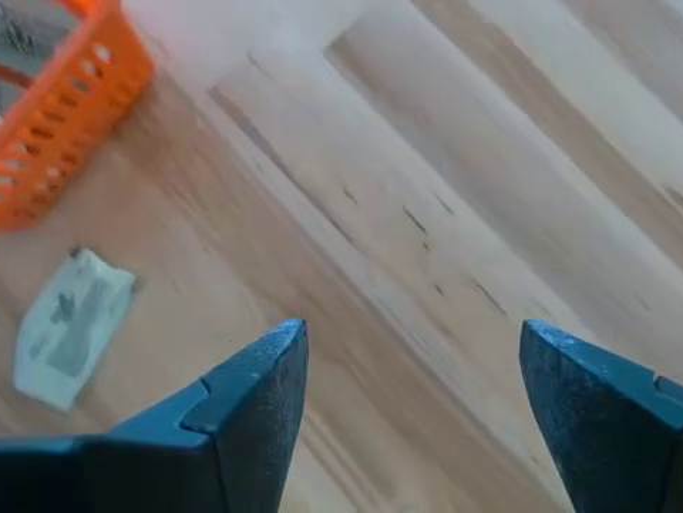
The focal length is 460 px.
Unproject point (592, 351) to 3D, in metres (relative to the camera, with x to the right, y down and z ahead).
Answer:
(0.047, 0.018, 0.083)

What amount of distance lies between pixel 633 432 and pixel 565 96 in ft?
0.526

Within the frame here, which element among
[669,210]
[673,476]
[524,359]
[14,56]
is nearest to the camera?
[673,476]

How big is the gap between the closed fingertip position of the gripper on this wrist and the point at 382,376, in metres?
0.087

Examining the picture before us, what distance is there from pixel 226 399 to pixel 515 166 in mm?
158

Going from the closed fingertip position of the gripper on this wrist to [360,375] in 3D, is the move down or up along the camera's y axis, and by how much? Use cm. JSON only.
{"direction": "down", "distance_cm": 3.0}

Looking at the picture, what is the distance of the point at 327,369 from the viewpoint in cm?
19.1

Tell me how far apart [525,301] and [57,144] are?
0.189m

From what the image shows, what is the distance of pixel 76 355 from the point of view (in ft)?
0.658

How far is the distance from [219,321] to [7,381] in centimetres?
9.5

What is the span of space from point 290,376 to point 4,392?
179mm

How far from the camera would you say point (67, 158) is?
0.189 metres

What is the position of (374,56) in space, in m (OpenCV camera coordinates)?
(0.014, -0.084, 0.194)

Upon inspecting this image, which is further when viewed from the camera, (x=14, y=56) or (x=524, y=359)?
(x=14, y=56)

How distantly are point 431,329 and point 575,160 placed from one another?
0.092 m

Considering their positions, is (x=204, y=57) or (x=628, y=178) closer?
(x=628, y=178)

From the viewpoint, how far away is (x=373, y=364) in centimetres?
18.9

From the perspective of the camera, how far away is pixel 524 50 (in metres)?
0.187

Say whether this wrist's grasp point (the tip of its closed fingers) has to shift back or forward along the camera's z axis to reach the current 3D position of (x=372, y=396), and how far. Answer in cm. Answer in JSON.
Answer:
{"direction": "forward", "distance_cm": 8.1}

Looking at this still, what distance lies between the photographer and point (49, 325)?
7.92 inches

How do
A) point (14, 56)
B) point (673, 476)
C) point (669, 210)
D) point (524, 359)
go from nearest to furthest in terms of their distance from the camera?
1. point (673, 476)
2. point (524, 359)
3. point (669, 210)
4. point (14, 56)

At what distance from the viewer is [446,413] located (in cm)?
18.6

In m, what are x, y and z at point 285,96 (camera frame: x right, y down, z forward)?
(-0.023, -0.068, 0.197)

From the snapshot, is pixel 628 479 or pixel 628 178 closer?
pixel 628 479

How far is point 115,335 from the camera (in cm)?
20.1

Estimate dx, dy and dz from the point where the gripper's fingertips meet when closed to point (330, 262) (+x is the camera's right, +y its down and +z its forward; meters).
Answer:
(-0.023, -0.016, 0.085)

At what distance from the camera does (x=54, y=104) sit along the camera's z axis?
0.157m
